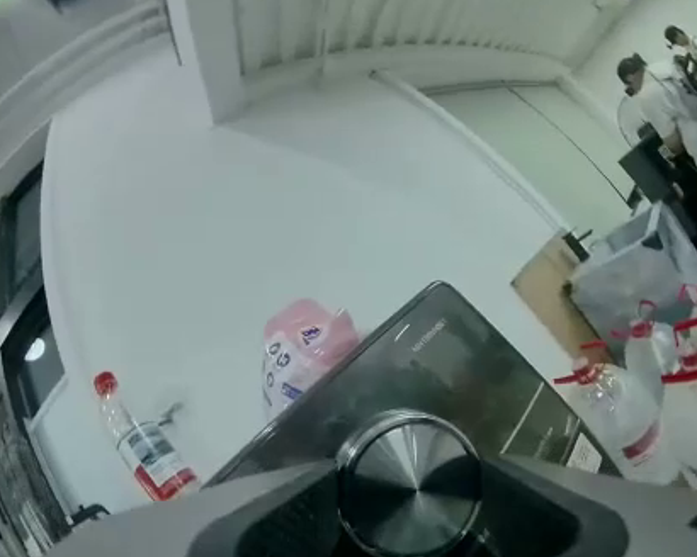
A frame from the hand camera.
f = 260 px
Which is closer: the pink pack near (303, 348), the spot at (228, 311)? The pink pack near (303, 348)
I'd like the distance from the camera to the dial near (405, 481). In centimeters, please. 7.8 cm
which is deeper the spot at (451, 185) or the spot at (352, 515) The spot at (451, 185)
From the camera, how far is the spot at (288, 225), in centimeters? 108.5 cm
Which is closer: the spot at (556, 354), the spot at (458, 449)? The spot at (458, 449)
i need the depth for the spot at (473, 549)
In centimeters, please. 7.0 cm
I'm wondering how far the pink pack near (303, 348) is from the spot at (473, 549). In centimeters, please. 31.8 cm
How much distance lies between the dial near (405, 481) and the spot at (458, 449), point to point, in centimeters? 2.5 cm
